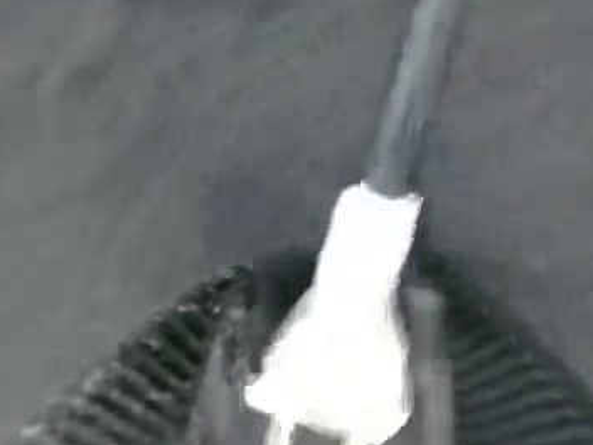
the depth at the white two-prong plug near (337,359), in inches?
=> It's about 4.6 inches away.
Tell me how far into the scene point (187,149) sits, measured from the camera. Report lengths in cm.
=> About 11.3 centimetres from the camera.
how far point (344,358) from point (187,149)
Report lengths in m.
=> Roughly 0.039 metres in a straight line.
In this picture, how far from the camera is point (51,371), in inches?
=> The depth is 5.5 inches.
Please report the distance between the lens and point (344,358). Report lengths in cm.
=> 11.6 centimetres from the camera.
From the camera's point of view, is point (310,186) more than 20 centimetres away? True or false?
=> false
